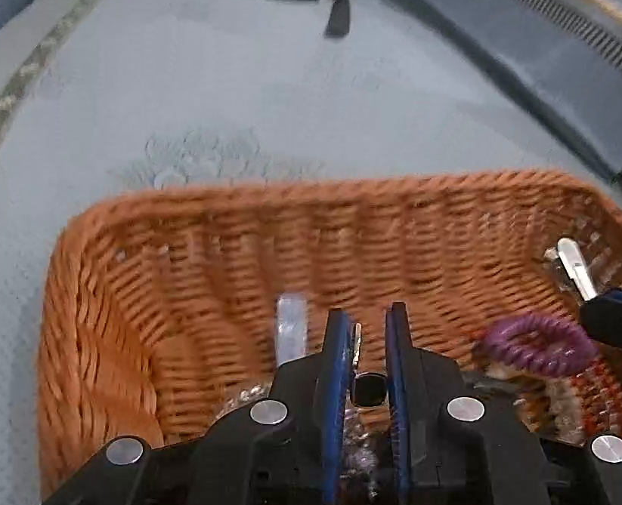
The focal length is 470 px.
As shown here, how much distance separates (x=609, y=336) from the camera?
15.3 cm

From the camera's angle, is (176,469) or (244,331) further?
(244,331)

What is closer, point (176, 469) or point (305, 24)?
point (176, 469)

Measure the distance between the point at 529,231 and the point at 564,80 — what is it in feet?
1.210

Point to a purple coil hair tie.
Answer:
(535, 343)

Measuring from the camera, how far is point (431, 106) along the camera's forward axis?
0.459m

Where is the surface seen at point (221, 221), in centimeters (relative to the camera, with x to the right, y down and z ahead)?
(-3.8, -1.3, 19.6)

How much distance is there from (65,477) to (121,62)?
44.6 cm

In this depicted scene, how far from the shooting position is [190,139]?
337mm

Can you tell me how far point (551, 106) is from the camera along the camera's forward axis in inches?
19.60

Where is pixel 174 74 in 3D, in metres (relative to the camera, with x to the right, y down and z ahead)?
(-0.140, -0.173, 0.426)

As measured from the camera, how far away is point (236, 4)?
657 millimetres

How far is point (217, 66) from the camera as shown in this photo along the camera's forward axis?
45.4 centimetres

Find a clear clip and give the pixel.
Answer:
[292, 323]

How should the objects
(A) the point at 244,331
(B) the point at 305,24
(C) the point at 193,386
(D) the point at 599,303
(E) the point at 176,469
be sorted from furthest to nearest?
1. (B) the point at 305,24
2. (A) the point at 244,331
3. (C) the point at 193,386
4. (D) the point at 599,303
5. (E) the point at 176,469

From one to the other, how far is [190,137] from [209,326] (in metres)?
0.184

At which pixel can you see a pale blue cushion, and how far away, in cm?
(188, 84), 41.0 cm

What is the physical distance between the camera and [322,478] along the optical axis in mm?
72

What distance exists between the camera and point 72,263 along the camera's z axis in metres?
0.155

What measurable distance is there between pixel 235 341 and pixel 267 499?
0.139 meters
